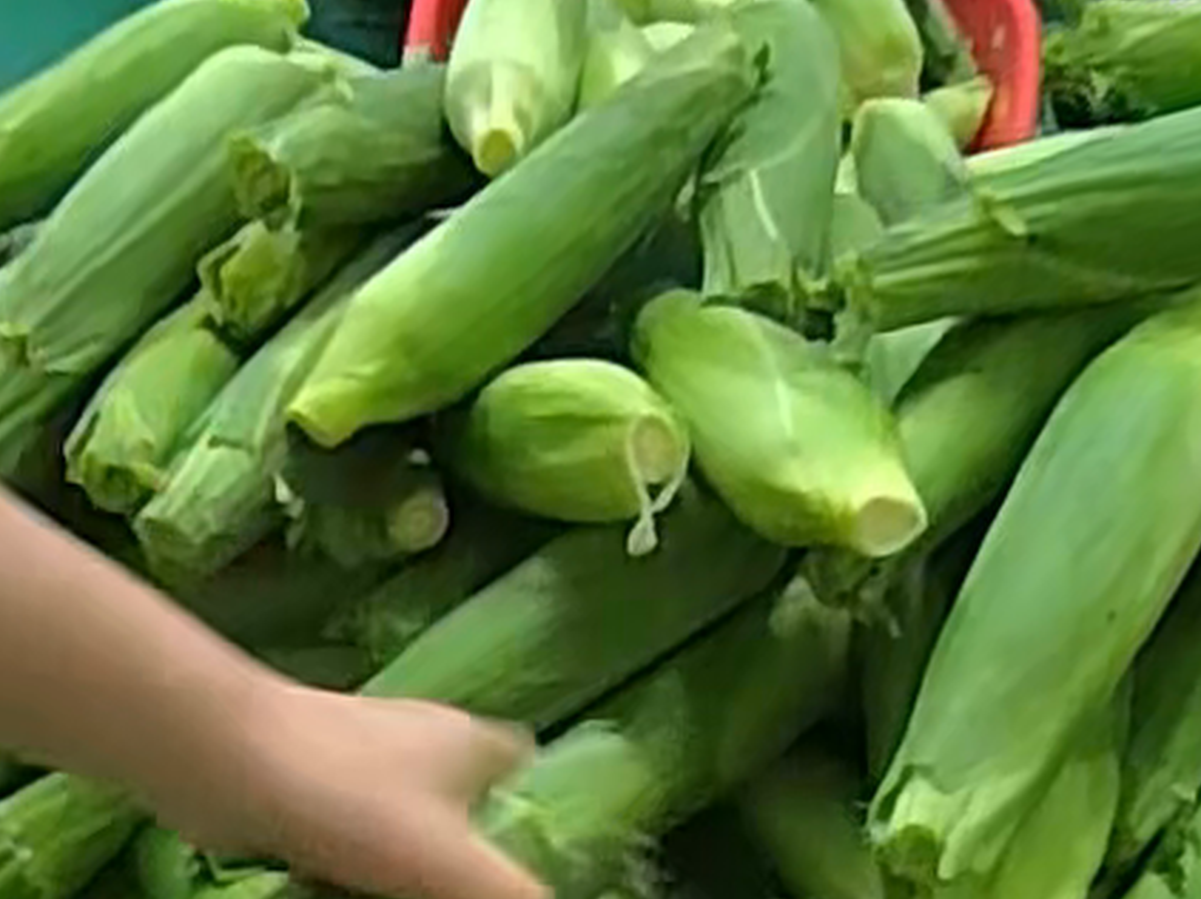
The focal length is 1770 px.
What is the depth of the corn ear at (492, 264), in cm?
66.2
